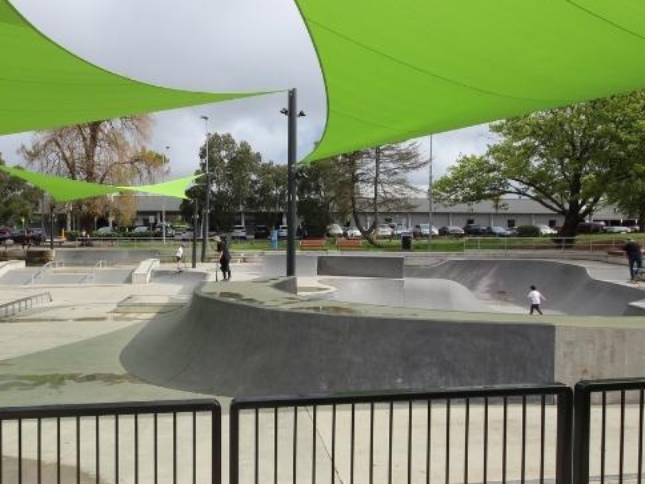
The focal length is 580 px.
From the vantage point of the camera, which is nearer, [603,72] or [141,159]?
[603,72]

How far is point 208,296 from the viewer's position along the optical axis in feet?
31.4

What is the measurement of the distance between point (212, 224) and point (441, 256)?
145ft

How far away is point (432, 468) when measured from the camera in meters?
4.81

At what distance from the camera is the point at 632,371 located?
719 cm

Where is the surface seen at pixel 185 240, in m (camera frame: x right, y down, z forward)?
(-13.56, -0.12, 56.23)

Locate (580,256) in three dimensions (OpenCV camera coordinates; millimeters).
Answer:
(13898, 835, 35135)

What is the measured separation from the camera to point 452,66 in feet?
24.6

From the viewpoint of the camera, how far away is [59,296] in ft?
65.4

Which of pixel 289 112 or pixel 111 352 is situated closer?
pixel 111 352

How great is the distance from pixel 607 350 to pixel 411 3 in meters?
4.35

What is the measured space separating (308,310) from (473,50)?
3.75 m

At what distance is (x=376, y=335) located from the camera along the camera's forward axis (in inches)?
292

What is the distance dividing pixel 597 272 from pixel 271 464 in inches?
951

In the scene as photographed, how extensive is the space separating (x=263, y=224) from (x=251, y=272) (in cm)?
4751

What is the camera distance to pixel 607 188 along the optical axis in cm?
4053

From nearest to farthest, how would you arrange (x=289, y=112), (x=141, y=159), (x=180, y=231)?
(x=289, y=112), (x=141, y=159), (x=180, y=231)

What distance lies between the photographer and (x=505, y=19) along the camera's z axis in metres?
6.21

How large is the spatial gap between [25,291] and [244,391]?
58.4 feet

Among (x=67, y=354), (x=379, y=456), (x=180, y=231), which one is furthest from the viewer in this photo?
(x=180, y=231)

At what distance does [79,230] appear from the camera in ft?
236

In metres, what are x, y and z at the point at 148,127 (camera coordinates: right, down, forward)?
(-14.26, -9.38, 46.17)

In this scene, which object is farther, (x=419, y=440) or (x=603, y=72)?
(x=603, y=72)
